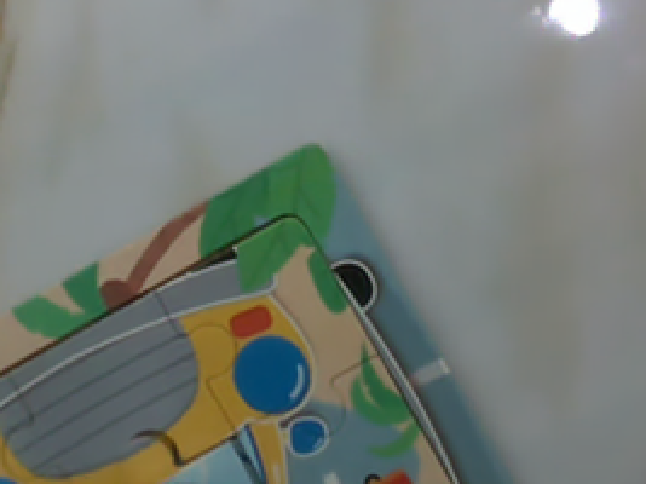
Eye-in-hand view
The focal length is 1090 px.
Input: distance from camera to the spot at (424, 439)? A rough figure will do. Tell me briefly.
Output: Depth: 27 cm.
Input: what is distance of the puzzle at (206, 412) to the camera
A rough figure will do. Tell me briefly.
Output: It's roughly 26 cm from the lens.
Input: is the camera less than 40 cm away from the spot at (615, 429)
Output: yes
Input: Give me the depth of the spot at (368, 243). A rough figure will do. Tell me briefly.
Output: That's 27 cm.
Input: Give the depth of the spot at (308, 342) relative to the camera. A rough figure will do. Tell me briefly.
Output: The depth is 27 cm.
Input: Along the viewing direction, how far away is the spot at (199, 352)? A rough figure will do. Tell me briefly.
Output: It's roughly 26 cm from the lens.
